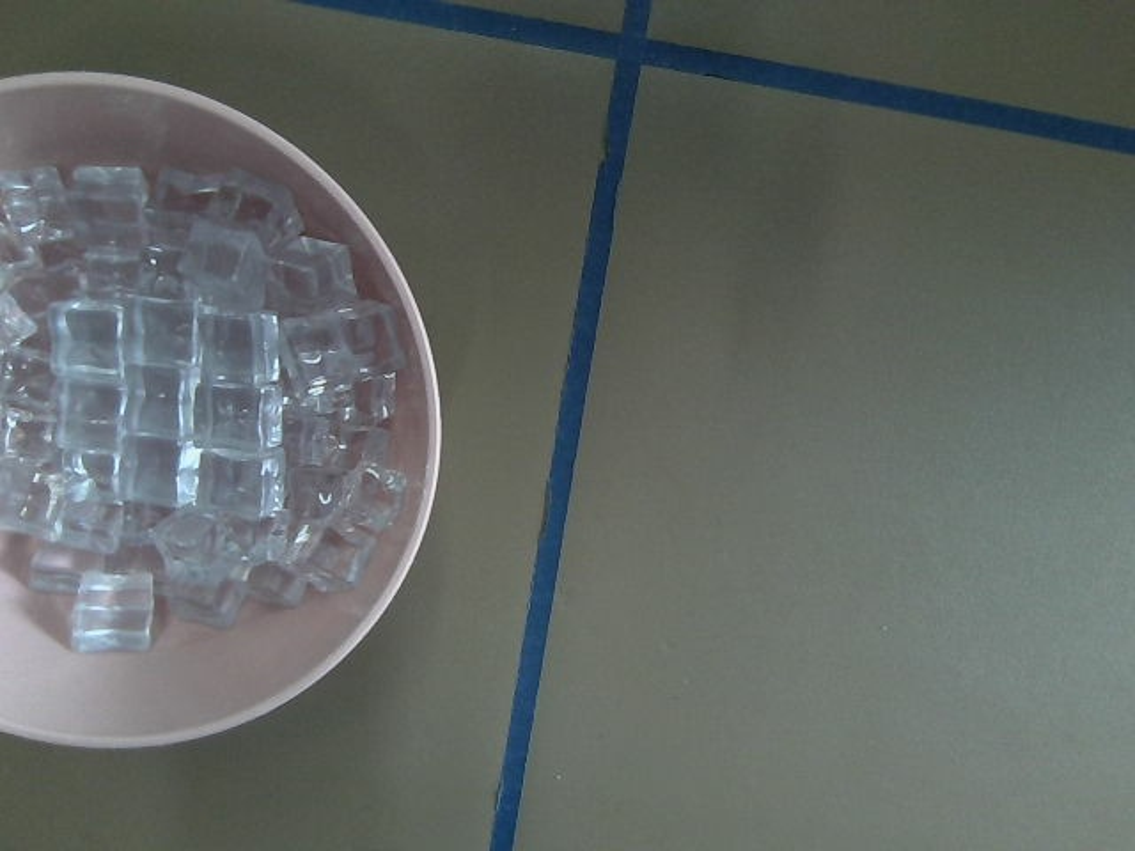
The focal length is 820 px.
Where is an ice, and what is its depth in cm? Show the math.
Location: (112, 616)
Edge pixels: (112, 573), (112, 649)
Apparent size = 649 - 573 = 76 px
Physical size ≈ 2.7 cm
Distance from the camera = focal length × physical size / apparent size = 820 × 2.7 / 76 = 29.1 cm
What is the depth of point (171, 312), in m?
0.278
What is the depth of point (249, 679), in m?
0.270
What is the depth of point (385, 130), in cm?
32.7
